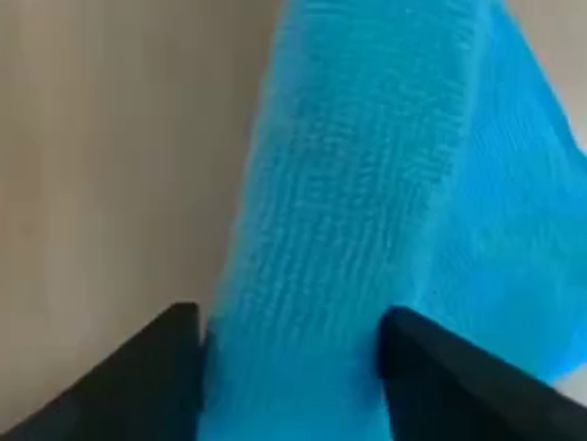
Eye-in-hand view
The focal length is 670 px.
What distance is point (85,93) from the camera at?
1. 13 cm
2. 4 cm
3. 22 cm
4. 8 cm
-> 1
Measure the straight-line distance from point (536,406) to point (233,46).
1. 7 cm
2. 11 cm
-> 2
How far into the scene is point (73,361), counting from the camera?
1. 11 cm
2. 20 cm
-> 1
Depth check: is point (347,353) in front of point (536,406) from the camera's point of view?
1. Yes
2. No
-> 2
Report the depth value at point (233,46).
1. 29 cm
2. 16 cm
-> 2
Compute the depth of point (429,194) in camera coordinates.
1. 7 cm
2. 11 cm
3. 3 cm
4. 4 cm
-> 2
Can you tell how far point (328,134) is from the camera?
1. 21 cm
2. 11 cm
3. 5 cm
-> 2
